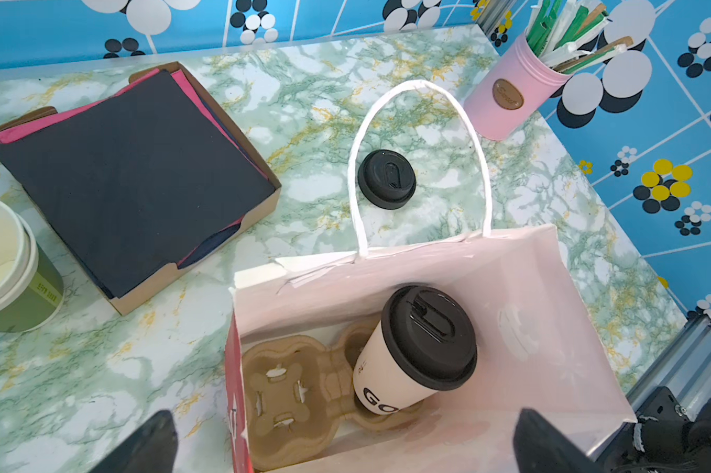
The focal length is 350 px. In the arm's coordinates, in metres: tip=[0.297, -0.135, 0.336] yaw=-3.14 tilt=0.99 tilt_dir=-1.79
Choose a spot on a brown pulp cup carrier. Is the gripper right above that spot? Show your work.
Brown pulp cup carrier: pixel (298, 375)
Spot straight below the gripper: (242, 427)
Gap right in the picture: about 0.047 m
Gap up in the picture: about 0.043 m
Picture right, in the arm's axes = (cos(yaw), sin(yaw)) = (cos(-3.14), sin(-3.14)) = (-1.000, -0.002)
Picture up, in the arm's axes = (-sin(yaw), cos(yaw)) = (0.002, -1.000)
Move = gap right * picture right + gap up * picture up = 0.047 * (-1.000, -0.002) + 0.043 * (0.002, -1.000) = (-0.047, -0.043) m
Goal = tip + move = (0.297, -0.135) + (-0.047, -0.043) = (0.250, -0.178) m
Distance to move = sqrt((-0.047)^2 + (-0.043)^2) = 0.064 m
Lined up (within 0.02 m)? 0.064 >= 0.02, so no
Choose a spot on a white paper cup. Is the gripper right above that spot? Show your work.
White paper cup: pixel (417, 356)
Spot straight below the gripper: (242, 427)
Gap right in the picture: about 0.119 m
Gap up in the picture: about 0.048 m
Picture right, in the arm's axes = (cos(yaw), sin(yaw)) = (cos(-3.14), sin(-3.14)) = (-1.000, -0.002)
Picture up, in the arm's axes = (-sin(yaw), cos(yaw)) = (0.002, -1.000)
Move = gap right * picture right + gap up * picture up = 0.119 * (-1.000, -0.002) + 0.048 * (0.002, -1.000) = (-0.119, -0.048) m
Goal = tip + move = (0.297, -0.135) + (-0.119, -0.048) = (0.178, -0.183) m
Distance to move = sqrt((-0.119)^2 + (-0.048)^2) = 0.128 m
Lined up (within 0.02 m)? 0.128 >= 0.02, so no
